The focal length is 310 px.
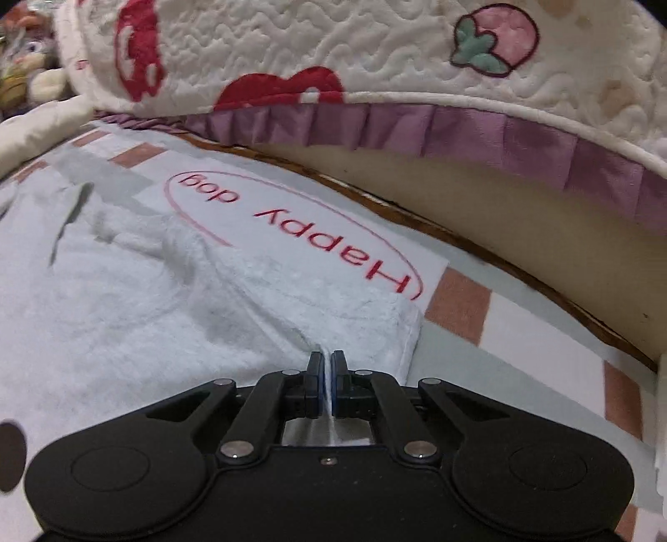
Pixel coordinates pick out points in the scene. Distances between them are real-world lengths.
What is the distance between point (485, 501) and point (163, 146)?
0.46 meters

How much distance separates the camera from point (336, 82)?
0.24 metres

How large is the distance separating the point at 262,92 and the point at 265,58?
0.131 ft

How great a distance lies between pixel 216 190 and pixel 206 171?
47 millimetres

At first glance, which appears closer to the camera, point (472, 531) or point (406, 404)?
point (472, 531)

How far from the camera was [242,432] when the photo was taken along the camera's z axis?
6.3 cm

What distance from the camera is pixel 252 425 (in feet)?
0.22

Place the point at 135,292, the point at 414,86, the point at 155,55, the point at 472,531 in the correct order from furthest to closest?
the point at 155,55 > the point at 414,86 > the point at 135,292 > the point at 472,531

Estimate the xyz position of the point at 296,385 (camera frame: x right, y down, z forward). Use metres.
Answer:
(-0.011, 0.031, 0.101)

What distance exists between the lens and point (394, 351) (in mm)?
162

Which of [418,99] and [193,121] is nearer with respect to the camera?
[418,99]

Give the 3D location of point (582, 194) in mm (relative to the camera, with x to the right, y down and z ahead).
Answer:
(193, -74, 171)

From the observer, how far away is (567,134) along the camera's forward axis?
154 mm

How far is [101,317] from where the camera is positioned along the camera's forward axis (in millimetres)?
146

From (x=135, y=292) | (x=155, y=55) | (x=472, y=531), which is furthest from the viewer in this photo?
(x=155, y=55)

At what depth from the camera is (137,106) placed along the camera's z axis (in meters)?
0.40

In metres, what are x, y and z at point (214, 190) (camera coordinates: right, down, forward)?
(-0.113, -0.100, 0.282)

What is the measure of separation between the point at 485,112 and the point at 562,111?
0.205ft

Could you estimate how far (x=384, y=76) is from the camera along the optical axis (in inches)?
8.35

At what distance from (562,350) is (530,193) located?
0.13 metres

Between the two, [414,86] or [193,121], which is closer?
[414,86]

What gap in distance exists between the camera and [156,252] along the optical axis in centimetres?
18.4

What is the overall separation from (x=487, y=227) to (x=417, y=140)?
98mm
